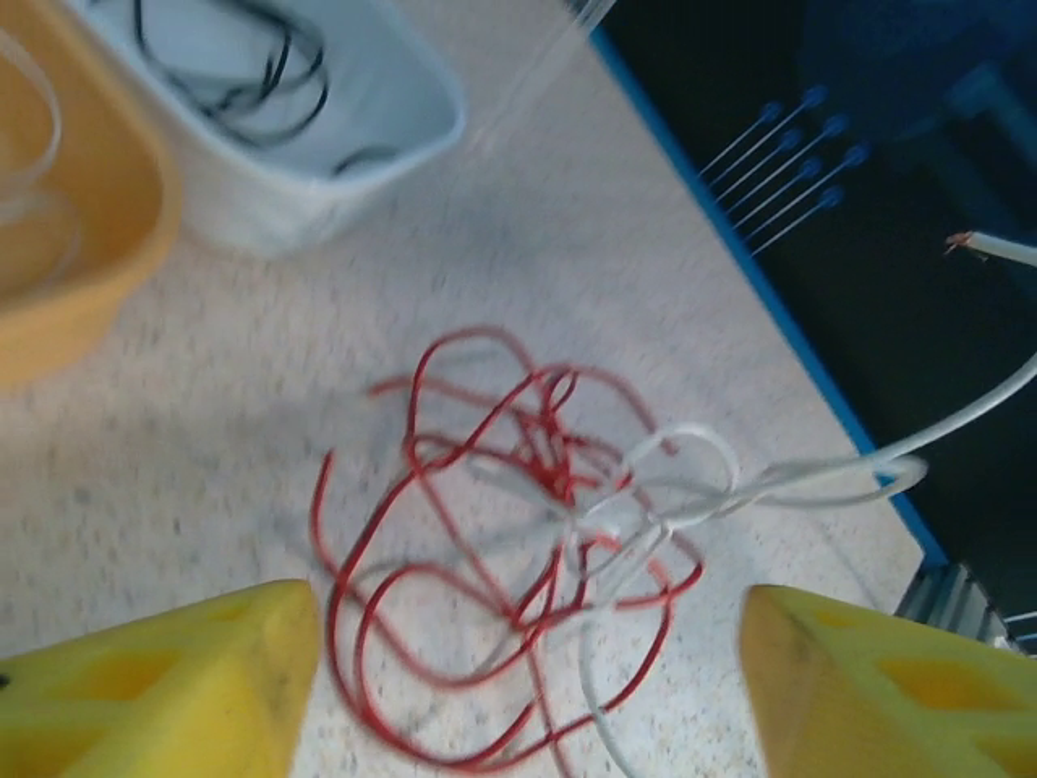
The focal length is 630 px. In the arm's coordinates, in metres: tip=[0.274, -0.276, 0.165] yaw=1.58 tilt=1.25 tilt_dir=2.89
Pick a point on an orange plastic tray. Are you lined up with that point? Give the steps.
Orange plastic tray: pixel (114, 169)
Where the gripper would land if lowered straight down: (228, 756)
Offset right in the picture ≈ -0.099 m
Offset up in the picture ≈ 0.151 m
Picture right, in the arm's axes = (cos(yaw), sin(yaw)) = (cos(1.58), sin(1.58)) = (-0.009, 1.000)
Picture up, in the arm's axes = (-sin(yaw), cos(yaw)) = (-1.000, -0.009)
Move = offset right · picture right + offset up · picture up = -0.099 · (-0.009, 1.000) + 0.151 · (-1.000, -0.009) = (-0.150, -0.100) m
Goal = tip + move = (0.274, -0.276) + (-0.150, -0.100) = (0.124, -0.376) m
Distance to move = √((-0.150)² + (-0.100)²) = 0.180 m
Lined up (within 0.02 m)? 0.180 ≥ 0.02, so no
